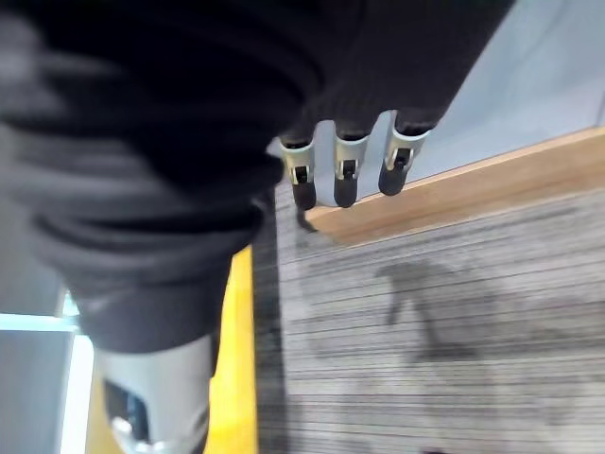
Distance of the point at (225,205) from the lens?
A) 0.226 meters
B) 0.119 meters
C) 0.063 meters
C
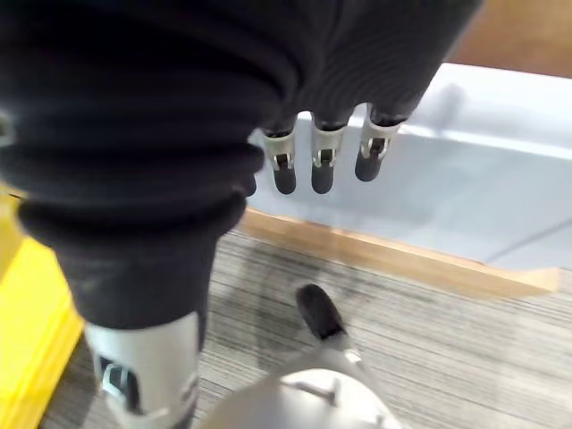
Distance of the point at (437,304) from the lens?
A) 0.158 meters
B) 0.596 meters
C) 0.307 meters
B
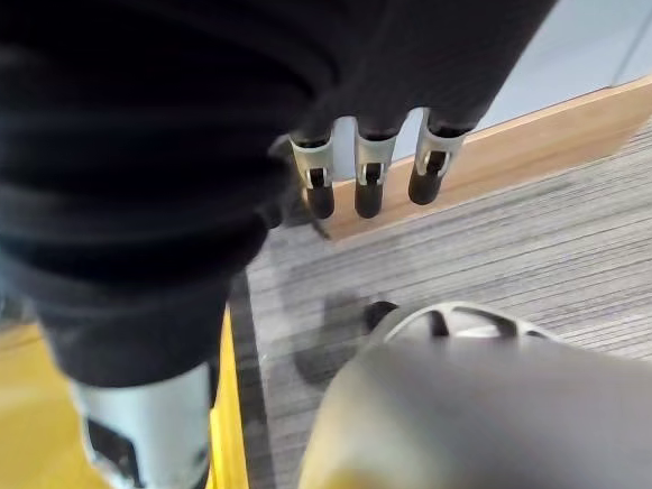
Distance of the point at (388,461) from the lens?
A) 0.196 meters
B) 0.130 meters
B
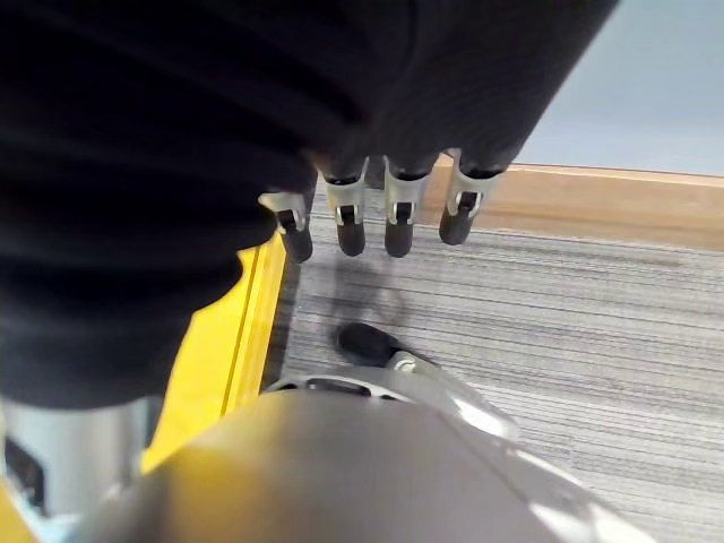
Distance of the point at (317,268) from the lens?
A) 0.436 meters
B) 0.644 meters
B
